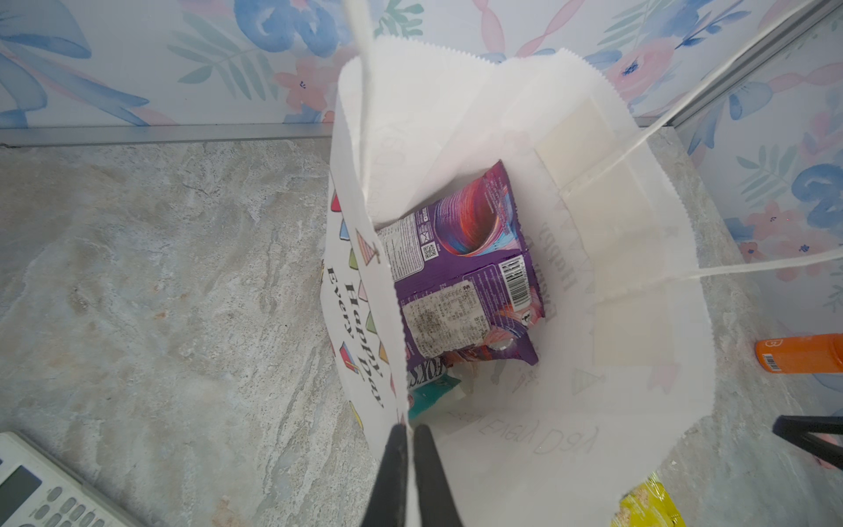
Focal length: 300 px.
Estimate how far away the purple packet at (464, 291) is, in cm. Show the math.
True size: about 12.6 cm
Edges: (444, 198), (480, 359)
Size in the image = sqrt((480 - 444)^2 + (359 - 198)^2) = 165 px
Depth = focal length * true size / size in the image = 300 * 12.6 / 165 = 22.9 cm
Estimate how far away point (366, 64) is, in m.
0.12
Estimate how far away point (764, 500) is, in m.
0.43
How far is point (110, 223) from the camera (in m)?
0.32
